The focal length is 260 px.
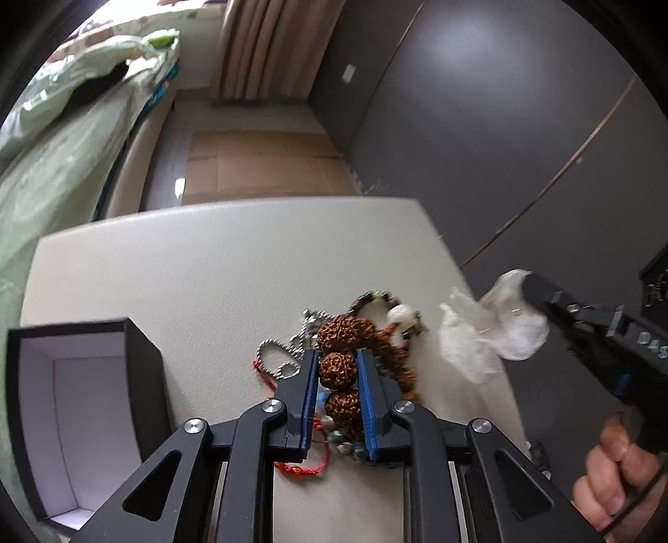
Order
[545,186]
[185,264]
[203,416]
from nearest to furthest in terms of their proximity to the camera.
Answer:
[203,416] < [185,264] < [545,186]

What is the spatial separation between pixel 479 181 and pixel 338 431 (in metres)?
0.632

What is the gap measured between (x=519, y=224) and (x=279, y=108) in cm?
137.4

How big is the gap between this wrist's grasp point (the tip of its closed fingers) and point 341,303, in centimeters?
7.0

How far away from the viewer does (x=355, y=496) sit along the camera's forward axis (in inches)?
5.03

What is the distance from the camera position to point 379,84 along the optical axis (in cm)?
74.0

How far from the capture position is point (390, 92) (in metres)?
0.707

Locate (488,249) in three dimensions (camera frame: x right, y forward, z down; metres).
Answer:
(0.370, 0.540, -0.101)

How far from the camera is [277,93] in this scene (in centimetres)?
116.0

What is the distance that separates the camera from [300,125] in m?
1.143

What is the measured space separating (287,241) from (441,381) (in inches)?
6.69

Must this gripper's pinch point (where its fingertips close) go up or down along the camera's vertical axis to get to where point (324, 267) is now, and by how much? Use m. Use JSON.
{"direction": "up", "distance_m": 0.054}

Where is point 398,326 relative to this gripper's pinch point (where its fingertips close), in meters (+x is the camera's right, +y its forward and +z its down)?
(0.047, 0.057, -0.008)

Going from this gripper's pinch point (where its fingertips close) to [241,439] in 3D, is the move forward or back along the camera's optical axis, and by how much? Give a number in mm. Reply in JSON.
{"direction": "back", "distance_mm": 68}

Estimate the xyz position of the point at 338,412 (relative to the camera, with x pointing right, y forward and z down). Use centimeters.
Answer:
(0.1, 11.7, 6.0)

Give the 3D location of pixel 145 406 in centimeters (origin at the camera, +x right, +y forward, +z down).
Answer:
(-8.7, 8.4, 5.3)

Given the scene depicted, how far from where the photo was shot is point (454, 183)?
593mm

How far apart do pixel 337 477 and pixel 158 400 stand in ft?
0.385

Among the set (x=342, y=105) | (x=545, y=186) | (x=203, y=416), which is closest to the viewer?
(x=203, y=416)

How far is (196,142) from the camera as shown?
0.858 meters

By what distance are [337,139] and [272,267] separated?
1139 millimetres

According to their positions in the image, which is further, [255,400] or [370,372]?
[255,400]

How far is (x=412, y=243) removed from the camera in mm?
252

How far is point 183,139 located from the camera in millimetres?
848

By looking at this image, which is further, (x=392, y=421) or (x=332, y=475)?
(x=332, y=475)

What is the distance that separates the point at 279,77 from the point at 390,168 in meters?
0.958
